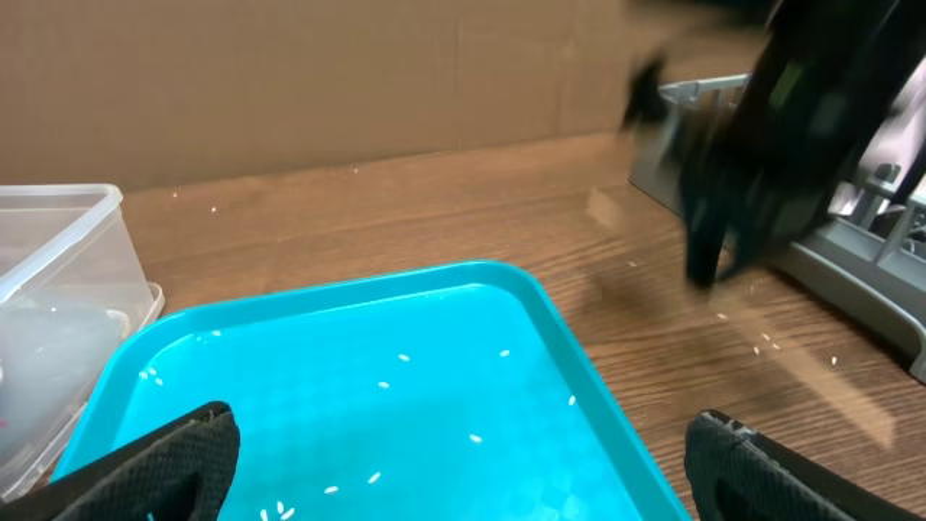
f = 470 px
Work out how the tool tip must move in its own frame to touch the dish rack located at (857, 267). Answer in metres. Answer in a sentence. Using the gripper's own axes, the move from the fingertips to the dish rack located at (857, 267) is 0.282m to the right, 0.078m down and 0.227m forward.
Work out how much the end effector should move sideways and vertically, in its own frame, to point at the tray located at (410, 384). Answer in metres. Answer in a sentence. To center the tray located at (410, 384) on the tool axis, the gripper moves 0.034m to the left and 0.131m down.
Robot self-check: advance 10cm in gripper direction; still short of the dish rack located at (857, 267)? yes
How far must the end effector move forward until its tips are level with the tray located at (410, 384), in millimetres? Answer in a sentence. Only counting the approach direction, the tray located at (410, 384) is forward of the fingertip plane by 166mm.
